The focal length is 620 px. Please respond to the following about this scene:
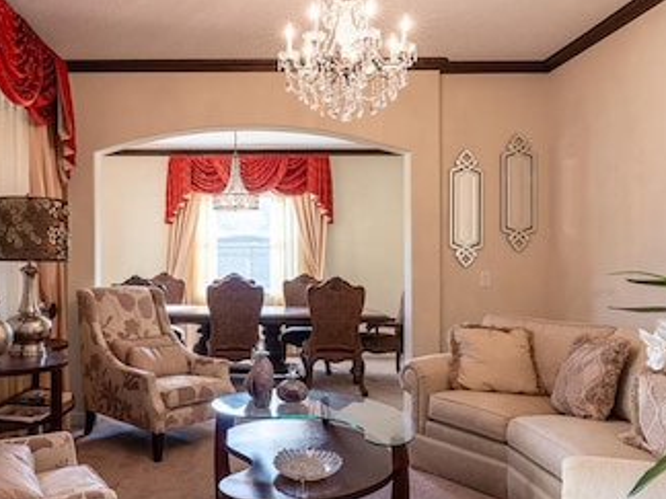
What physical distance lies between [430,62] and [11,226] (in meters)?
3.07

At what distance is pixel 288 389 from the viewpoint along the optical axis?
3.05 m

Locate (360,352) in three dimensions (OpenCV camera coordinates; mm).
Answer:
(226, 948, 5795)

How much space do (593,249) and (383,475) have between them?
2.55 metres

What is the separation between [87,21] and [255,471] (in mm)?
2799

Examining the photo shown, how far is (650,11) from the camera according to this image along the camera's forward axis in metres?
3.71

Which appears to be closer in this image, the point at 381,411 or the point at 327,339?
the point at 381,411

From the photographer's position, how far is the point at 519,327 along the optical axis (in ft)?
12.6

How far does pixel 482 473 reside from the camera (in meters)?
3.30

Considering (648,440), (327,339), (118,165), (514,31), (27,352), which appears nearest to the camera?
(648,440)

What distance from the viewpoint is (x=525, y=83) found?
15.8 ft

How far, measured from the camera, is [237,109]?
444cm

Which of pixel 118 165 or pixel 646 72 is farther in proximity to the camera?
pixel 118 165

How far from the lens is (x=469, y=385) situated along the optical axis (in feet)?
11.9

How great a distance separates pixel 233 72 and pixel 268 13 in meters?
0.90

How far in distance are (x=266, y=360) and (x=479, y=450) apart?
1205 millimetres

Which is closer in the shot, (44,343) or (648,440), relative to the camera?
(648,440)

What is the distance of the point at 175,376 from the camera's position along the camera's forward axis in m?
3.96

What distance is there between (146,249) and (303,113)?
4.17 metres

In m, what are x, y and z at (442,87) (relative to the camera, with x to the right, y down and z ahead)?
(0.78, -1.20, 4.74)

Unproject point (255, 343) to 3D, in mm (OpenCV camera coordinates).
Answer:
(-724, 863, 5609)

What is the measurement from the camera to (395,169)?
8179 millimetres

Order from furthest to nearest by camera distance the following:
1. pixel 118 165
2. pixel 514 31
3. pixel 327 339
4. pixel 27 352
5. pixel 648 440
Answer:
pixel 118 165, pixel 327 339, pixel 514 31, pixel 27 352, pixel 648 440
